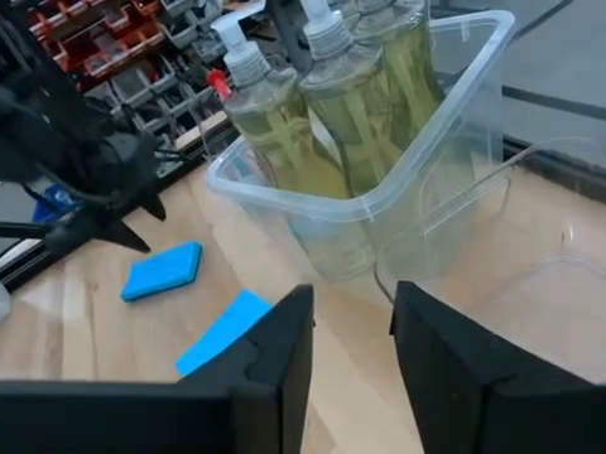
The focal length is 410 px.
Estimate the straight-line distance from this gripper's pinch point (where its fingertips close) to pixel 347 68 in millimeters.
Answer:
196

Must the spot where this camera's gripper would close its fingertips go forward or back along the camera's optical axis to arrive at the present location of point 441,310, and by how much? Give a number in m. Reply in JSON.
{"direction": "back", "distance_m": 0.024}

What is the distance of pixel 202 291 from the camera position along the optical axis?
0.485 meters

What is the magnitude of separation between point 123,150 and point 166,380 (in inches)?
9.41

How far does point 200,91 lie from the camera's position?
2259 mm

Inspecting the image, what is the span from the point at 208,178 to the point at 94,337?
0.302 metres

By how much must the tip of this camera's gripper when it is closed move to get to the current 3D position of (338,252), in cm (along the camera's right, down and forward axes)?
(1.8, 0.2, 23.3)

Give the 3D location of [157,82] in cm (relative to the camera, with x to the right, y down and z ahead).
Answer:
(-76.2, -75.5, 214.2)

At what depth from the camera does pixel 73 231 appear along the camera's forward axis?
1.342ft

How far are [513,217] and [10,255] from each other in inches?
32.06

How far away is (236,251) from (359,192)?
23.6cm

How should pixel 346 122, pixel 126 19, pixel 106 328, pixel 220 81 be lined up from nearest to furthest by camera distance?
pixel 346 122 < pixel 106 328 < pixel 220 81 < pixel 126 19

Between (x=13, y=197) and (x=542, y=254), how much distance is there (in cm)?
429.3

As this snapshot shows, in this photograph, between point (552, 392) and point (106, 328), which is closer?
point (552, 392)

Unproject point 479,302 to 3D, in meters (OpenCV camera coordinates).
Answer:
(0.143, 0.061, 0.328)

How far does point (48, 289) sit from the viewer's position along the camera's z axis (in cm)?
64.0

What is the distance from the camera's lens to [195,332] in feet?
1.448

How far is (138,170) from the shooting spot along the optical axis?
450 millimetres

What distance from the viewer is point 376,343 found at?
1.119ft

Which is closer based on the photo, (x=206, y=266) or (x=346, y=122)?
(x=346, y=122)

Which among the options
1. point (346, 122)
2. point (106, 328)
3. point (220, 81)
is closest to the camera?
point (346, 122)

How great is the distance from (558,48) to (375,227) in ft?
8.040

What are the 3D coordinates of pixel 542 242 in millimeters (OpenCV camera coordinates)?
(204, 13, 342)

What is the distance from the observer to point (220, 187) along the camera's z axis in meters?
0.324

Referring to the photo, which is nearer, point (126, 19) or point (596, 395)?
point (596, 395)

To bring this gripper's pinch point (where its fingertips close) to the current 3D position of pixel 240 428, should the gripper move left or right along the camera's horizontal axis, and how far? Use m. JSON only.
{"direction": "left", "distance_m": 0.019}

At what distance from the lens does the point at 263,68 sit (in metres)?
0.288
